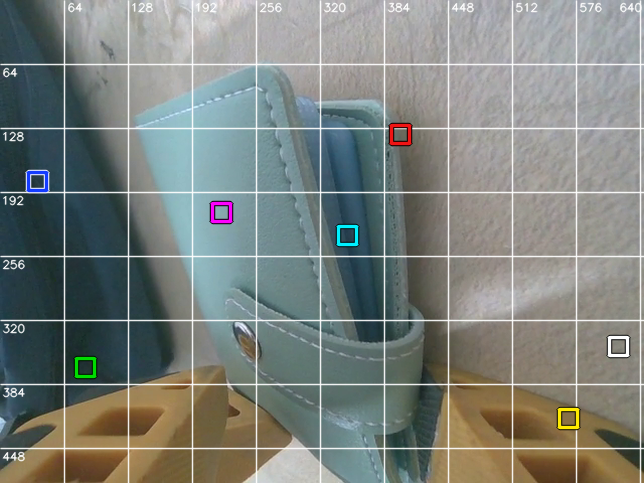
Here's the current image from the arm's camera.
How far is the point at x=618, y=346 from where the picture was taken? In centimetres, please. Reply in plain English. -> The point at x=618, y=346 sits about 6.0 centimeters away.
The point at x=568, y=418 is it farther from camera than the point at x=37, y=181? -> Nope.
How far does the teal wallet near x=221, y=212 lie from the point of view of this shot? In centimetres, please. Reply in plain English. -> It's 8.0 centimeters away.
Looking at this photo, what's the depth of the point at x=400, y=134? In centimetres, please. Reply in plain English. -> 7.4 centimeters.
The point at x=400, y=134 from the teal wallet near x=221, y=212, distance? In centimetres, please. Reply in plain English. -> That's roughly 3.8 centimeters.
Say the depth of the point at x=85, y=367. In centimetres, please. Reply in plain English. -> Estimated at 21.3 centimeters.
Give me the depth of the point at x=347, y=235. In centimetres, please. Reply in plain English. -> I'd say 7.4 centimeters.
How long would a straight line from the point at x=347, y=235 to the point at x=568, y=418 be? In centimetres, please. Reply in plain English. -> That's roughly 4.9 centimeters.
